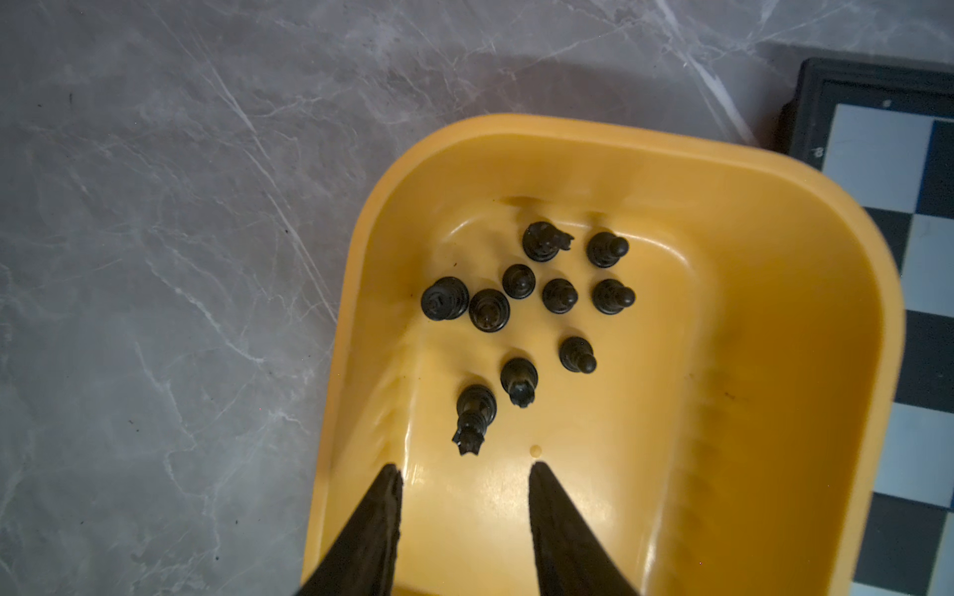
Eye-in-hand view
### The black pawn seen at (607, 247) doesn't move. Which direction in the frame, up or down, does the yellow tray seen at (710, 450) have to travel to reach it?
Up.

### If the gripper travels 0.04m the way it's pointing, do its fingertips stop short of the point level with the black pawn?
Yes.

### The yellow tray seen at (710, 450): move left or right to align with the gripper?
Left.

### Horizontally in the frame, is the black pawn to the right or left of the hand?
Right.

